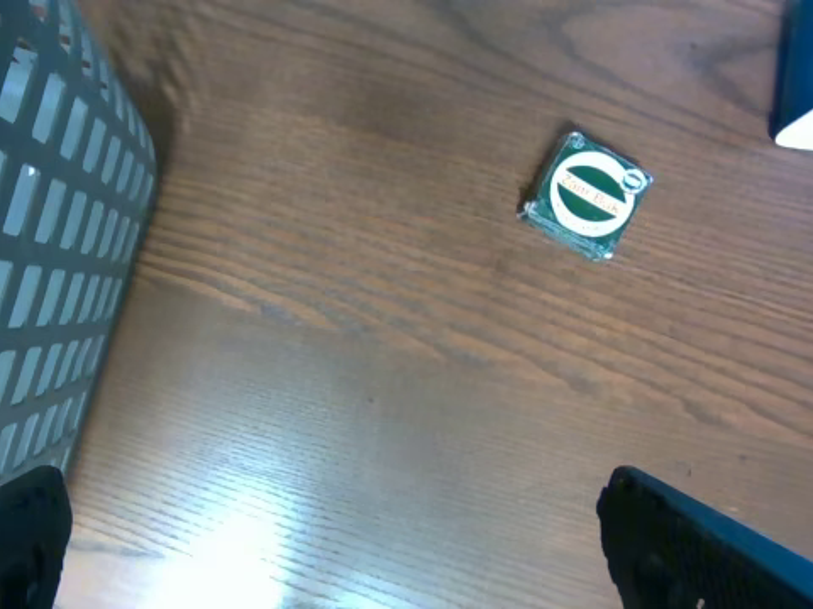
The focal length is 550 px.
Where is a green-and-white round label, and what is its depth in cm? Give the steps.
Location: (593, 185)
Edges: (553, 174), (630, 213)
Size in the image = sqrt((630 - 553)**2 + (213 - 174)**2) = 86 px
Real size ~ 5.6 cm
Distance from the camera = focal length * real size / size in the image = 550 * 5.6 / 86 = 35.8 cm
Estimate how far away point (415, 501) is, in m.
0.38
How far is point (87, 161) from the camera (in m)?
0.26
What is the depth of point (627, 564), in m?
0.08
